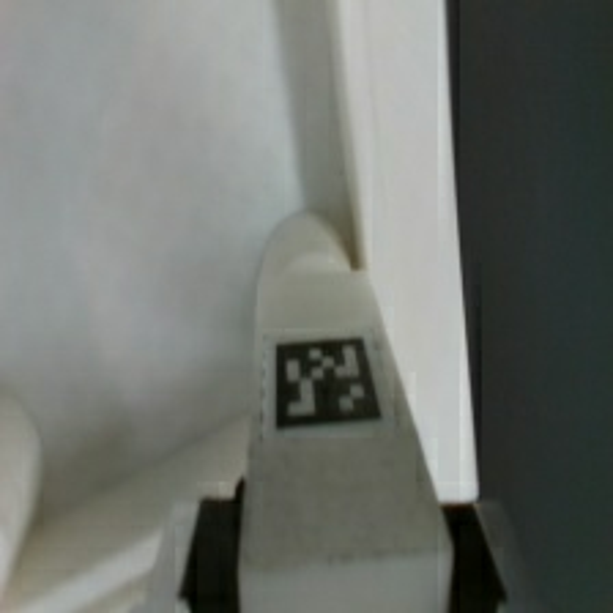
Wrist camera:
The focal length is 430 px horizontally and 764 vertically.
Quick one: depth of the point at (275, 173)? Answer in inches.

5.7 inches

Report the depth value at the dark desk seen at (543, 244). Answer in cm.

16.3 centimeters

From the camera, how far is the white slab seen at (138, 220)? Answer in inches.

5.6 inches

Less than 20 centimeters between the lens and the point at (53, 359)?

yes

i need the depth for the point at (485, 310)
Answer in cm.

16.6 centimeters

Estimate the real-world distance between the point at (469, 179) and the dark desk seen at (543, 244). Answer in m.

0.034 meters

